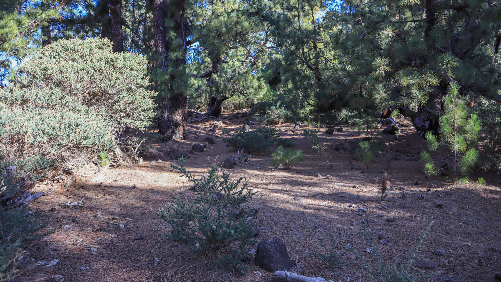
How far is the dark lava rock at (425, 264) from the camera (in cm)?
247.7
